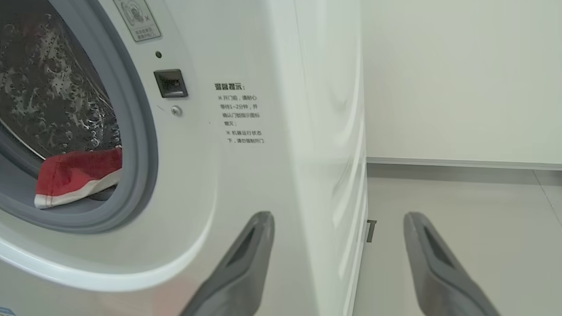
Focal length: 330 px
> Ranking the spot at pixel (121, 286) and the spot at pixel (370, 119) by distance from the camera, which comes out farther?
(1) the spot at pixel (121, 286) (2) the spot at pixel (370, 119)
(2)
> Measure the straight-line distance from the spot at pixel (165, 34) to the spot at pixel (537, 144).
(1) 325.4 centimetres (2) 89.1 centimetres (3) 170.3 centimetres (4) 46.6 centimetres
(2)
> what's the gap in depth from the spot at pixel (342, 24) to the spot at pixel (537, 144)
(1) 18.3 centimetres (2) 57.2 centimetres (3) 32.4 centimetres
(3)
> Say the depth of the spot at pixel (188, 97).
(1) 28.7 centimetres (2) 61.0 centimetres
(1)
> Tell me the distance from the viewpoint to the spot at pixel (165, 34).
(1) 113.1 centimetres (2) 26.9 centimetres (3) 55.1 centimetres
(2)
